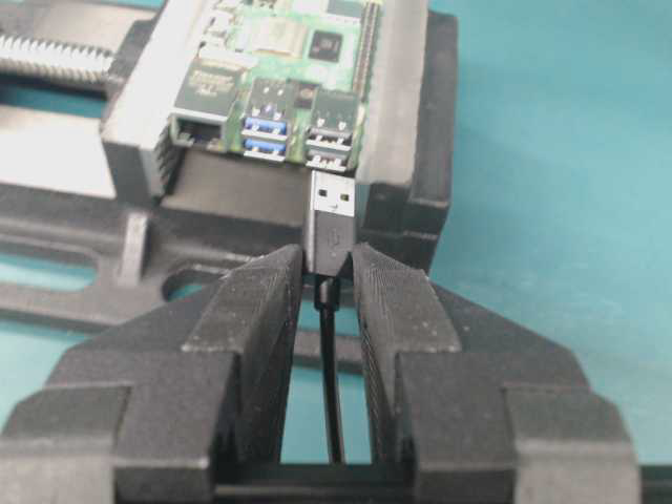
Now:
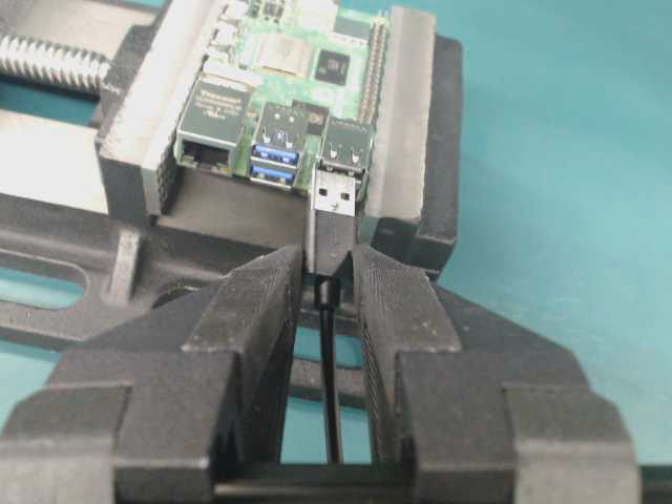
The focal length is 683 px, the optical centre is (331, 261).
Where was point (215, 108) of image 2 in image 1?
[208, 86]
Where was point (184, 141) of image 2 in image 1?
[178, 119]
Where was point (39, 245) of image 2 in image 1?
[54, 232]
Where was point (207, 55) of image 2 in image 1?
[204, 41]
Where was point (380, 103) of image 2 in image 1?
[372, 76]
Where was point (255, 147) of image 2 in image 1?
[246, 120]
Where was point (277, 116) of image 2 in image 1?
[267, 89]
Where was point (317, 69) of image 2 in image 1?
[311, 49]
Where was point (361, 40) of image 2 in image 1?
[354, 18]
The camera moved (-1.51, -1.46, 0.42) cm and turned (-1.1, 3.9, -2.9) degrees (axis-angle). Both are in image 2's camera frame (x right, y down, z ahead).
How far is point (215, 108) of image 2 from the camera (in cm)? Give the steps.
Same point in image 1: (208, 86)
Lens distortion: small
Without the rotation = (208, 86) rotated by (1.1, -3.9, 2.9) degrees = (168, 62)
Disparity in x = 168 - 215 = -47 px
Pixels from centre = 168 - 331 = -163 px
Depth = (focal length · move right - pixels from centre · move ahead) / disparity = (683 · (-1.51) - (-163) · 0.42) / (-47) = (-1031.33 - (-68.46)) / (-47) = -962.87 / (-47) = 20.5 cm
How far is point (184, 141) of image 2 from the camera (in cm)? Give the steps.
Same point in image 1: (178, 119)
Lens distortion: small
Without the rotation = (178, 119) rotated by (1.1, -3.9, 2.9) degrees = (136, 94)
Disparity in x = 136 - 184 = -48 px
Pixels from centre = 136 - 331 = -195 px
Depth = (focal length · move right - pixels from centre · move ahead) / disparity = (683 · (-1.51) - (-195) · 0.42) / (-48) = (-1031.33 - (-81.9)) / (-48) = -949.43 / (-48) = 19.8 cm
